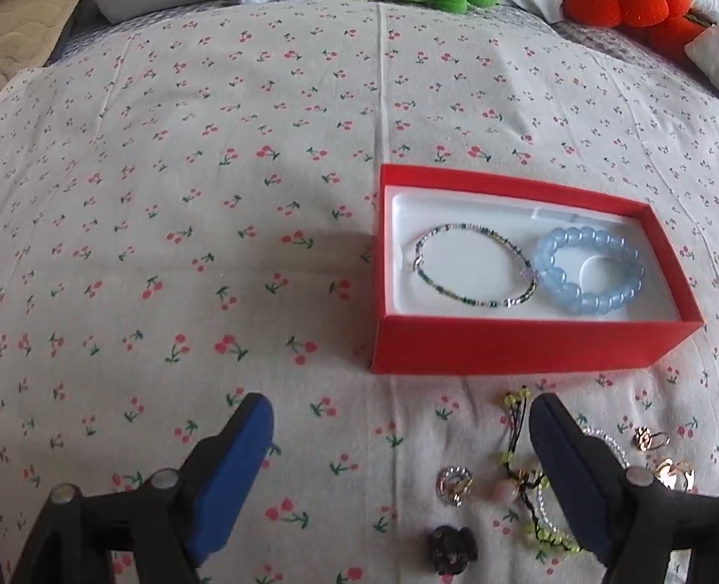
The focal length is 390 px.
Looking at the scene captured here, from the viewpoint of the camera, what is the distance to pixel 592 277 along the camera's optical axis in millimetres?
190

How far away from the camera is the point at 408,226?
7.66 inches

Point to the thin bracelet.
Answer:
(466, 264)

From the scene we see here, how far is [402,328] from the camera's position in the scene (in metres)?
0.150

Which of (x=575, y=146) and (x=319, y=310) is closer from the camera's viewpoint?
(x=319, y=310)

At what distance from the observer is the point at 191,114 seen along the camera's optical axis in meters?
0.298

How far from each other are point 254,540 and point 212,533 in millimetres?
93

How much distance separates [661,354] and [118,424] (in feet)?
0.994

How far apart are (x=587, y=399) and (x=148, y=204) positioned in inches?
12.19

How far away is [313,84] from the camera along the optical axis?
32.0 centimetres

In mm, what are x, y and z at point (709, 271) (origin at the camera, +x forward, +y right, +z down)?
(235, 302, -20)

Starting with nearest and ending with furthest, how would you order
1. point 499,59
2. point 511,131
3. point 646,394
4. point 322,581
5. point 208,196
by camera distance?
point 322,581 < point 646,394 < point 208,196 < point 511,131 < point 499,59

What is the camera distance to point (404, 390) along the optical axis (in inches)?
7.17

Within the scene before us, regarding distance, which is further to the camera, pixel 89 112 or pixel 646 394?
pixel 89 112

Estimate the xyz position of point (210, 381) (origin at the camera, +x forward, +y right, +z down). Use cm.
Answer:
(17.7, -7.3, 4.3)

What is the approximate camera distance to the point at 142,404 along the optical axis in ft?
0.552

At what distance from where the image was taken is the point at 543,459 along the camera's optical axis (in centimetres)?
9.3

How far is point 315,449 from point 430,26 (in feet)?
1.381
